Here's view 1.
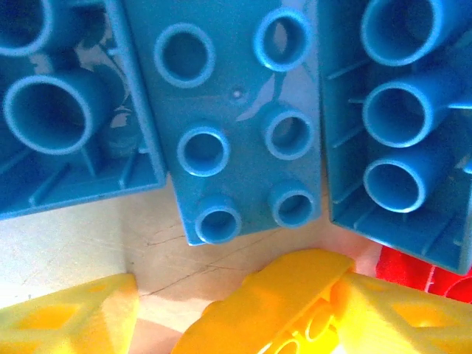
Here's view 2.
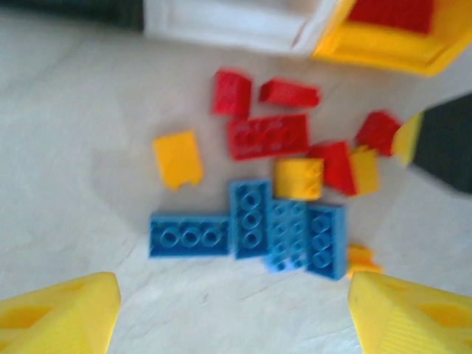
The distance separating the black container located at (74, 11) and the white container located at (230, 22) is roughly 3.8 inches.
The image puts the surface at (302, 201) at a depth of 9.6 inches.
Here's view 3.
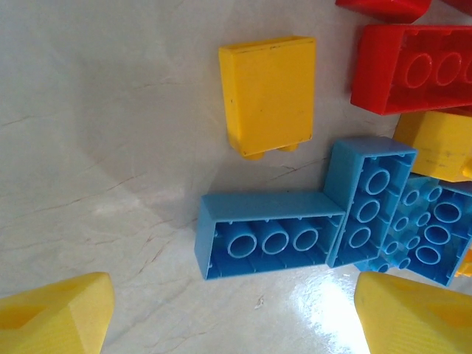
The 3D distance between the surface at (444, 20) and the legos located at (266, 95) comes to 3.8 inches.
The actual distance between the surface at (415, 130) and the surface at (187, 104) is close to 4.4 inches.
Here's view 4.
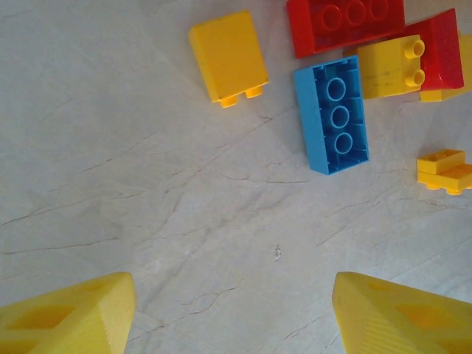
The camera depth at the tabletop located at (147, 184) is 6.4 inches.
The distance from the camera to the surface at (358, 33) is 6.4 inches.
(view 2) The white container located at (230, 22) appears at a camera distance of 7.5 inches.
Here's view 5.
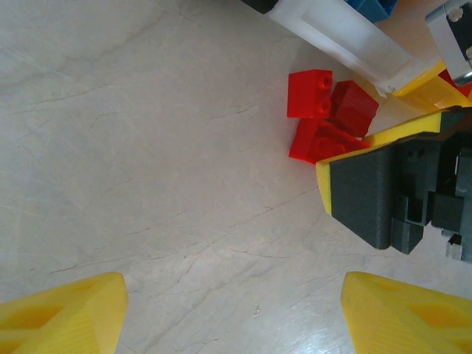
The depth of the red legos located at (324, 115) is 7.8 inches.
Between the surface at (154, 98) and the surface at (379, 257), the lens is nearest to the surface at (154, 98).
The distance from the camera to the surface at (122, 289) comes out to 3.6 inches.
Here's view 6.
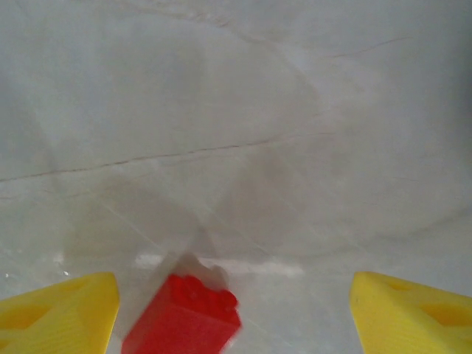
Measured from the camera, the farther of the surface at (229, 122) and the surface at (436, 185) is the surface at (436, 185).
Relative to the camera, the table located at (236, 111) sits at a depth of 3.8 inches.
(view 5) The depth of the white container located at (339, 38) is 7.2 inches.
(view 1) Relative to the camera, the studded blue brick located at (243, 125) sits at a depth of 2.0 inches.
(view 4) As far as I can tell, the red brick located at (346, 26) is 6.3 inches from the camera.
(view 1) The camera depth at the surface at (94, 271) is 3.5 inches.
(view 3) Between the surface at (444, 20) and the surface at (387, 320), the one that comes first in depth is the surface at (387, 320).
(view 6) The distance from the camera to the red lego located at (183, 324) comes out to 4.1 inches.
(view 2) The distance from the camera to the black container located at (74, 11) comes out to 7.0 inches.
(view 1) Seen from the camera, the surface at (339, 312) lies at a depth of 3.3 inches.
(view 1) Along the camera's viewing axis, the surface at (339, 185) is 2.9 inches out.
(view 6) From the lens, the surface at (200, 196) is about 4.1 inches away.
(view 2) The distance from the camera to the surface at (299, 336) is 11.2 inches.
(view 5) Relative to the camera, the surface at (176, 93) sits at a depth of 7.2 inches.
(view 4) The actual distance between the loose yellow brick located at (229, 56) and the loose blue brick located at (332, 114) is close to 2.6 inches.
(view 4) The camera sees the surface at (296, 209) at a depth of 7.8 inches.
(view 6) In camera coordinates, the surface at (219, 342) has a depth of 4.4 inches.
